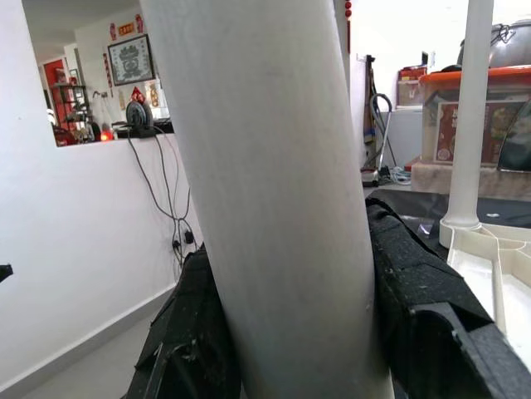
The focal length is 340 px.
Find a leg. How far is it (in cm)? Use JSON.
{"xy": [274, 166], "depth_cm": 5.5}
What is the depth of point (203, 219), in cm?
6.5
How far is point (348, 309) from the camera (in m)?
0.063
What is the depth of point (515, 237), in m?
0.464
